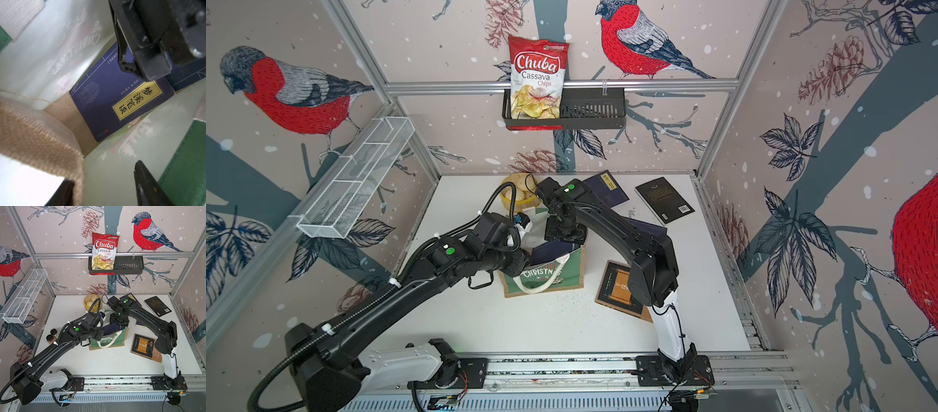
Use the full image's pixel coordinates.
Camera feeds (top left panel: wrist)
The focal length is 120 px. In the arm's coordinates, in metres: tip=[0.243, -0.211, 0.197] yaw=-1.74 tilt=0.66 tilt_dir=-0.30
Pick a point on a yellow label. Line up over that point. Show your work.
Yellow label: pixel (137, 100)
Spot straight below the gripper: (100, 138)
Offset right in the image: about 0.072 m
Offset up in the image: about 0.075 m
Image right, in the arm's axes = (cos(yaw), sin(yaw)) = (cos(-1.74), sin(-1.74)) = (-0.168, -0.986)
Image up, in the arm's axes = (-sin(yaw), cos(yaw)) = (0.986, -0.168)
Move = offset right * image right + offset up * image up = 0.072 * (-0.168, -0.986) + 0.075 * (0.986, -0.168) = (0.062, -0.084) m
Goal = tip + move = (0.243, -0.211) + (0.062, -0.084) = (0.305, -0.295) m
Length of the move = sqrt(0.062^2 + (-0.084)^2) = 0.104 m
Lined up before moving (within 0.02 m)? 0.104 >= 0.02, so no
